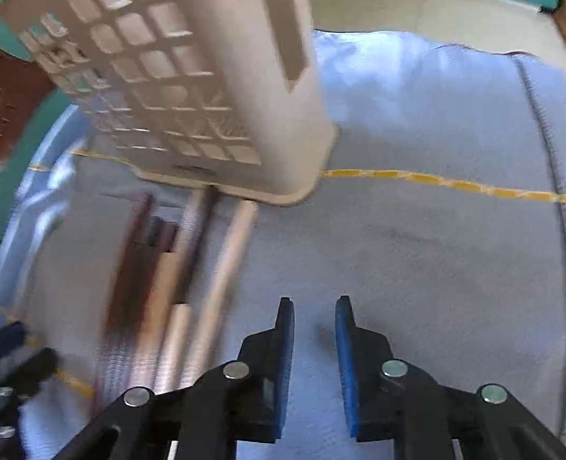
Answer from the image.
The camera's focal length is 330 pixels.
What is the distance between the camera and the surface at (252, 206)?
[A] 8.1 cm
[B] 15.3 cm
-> [B]
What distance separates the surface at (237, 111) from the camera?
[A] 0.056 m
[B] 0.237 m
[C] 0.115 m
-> [C]
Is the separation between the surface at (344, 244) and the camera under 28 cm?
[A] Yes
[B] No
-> [A]
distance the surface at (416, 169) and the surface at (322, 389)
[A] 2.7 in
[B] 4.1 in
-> [B]
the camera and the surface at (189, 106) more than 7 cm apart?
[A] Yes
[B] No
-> [A]
